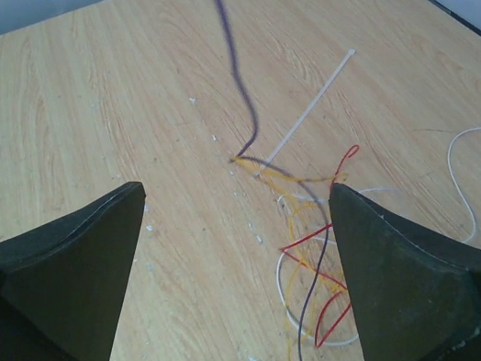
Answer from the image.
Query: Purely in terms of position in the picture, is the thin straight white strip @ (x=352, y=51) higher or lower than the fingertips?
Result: Higher.
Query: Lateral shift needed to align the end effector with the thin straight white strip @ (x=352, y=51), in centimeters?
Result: Right by 14.7 centimeters.
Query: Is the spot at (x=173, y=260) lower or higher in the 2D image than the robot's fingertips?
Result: Lower.
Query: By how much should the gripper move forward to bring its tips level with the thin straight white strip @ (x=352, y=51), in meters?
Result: Approx. 0.329 meters.
